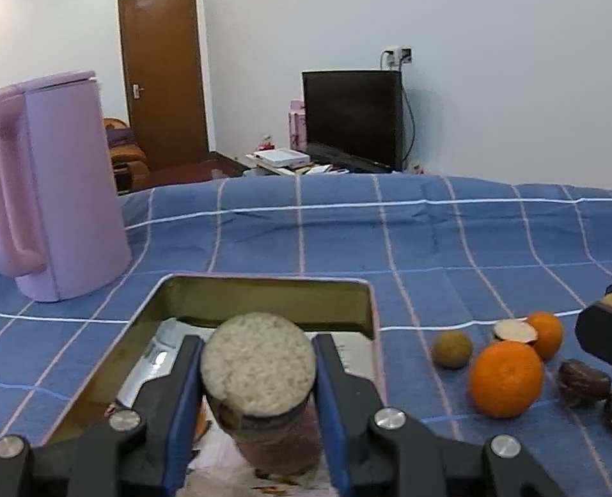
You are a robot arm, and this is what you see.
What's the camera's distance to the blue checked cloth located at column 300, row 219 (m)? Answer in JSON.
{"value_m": 0.418}

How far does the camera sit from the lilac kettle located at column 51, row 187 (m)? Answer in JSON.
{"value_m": 0.289}

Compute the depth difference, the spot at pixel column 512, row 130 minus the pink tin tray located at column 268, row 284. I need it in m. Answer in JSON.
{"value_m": 0.975}

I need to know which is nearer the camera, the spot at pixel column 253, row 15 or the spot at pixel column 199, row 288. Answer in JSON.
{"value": "spot at pixel column 199, row 288"}

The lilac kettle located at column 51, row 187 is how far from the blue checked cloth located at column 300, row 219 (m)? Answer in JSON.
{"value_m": 0.254}

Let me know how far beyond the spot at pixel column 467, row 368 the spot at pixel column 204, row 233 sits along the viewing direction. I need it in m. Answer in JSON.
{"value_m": 0.177}

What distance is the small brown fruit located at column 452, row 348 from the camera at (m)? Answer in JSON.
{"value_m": 0.241}

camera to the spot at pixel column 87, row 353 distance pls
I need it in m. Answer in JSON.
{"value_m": 0.250}

